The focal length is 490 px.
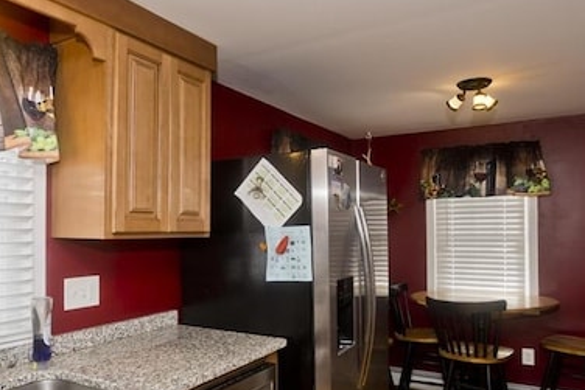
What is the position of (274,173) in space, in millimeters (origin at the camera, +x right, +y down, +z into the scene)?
(-86, -91, 2217)

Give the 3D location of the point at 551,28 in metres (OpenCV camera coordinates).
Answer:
(1.11, -0.71, 2.37)

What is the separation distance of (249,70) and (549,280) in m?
2.90

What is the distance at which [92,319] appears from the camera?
203 centimetres

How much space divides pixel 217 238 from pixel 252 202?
279 mm

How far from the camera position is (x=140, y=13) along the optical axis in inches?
76.9

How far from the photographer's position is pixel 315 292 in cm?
209

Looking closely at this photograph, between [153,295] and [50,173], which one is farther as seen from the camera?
[153,295]

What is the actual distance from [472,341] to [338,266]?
1.69m

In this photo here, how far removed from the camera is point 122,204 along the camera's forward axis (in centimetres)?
180

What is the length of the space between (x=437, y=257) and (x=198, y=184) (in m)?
2.85

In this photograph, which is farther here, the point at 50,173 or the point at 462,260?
the point at 462,260

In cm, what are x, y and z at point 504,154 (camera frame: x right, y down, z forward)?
(167, -30, 420)

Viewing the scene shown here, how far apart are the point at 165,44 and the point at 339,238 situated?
111cm

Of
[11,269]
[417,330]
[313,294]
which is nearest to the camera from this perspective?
[11,269]

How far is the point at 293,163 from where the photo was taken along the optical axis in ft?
7.14

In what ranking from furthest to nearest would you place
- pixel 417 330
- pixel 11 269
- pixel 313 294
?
pixel 417 330 > pixel 313 294 > pixel 11 269

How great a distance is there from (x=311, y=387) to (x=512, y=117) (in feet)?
9.63

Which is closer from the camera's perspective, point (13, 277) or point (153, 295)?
point (13, 277)

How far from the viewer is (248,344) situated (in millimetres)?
2046

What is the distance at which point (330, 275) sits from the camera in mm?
2103

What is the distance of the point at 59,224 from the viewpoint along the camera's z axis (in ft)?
6.14

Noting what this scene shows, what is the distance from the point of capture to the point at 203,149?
2.22 meters
